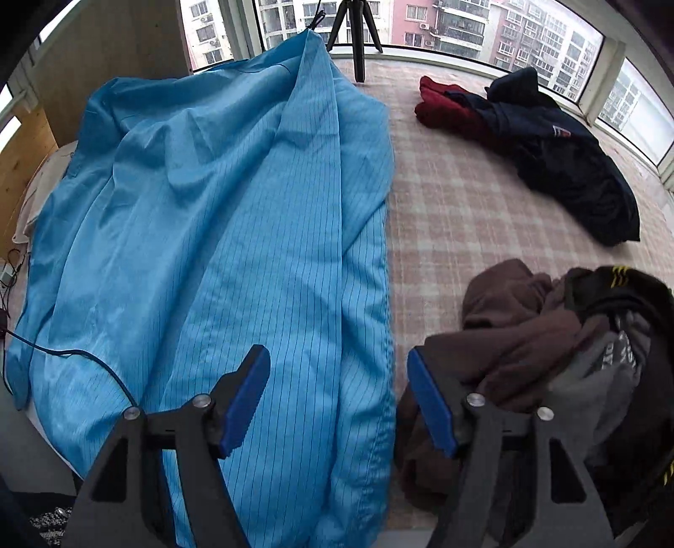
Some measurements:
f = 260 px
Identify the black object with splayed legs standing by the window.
It looks like a tripod or similar stand.
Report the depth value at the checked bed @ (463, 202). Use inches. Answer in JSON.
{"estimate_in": 9.2}
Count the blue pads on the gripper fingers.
Two
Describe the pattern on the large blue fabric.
Thin dark stripes
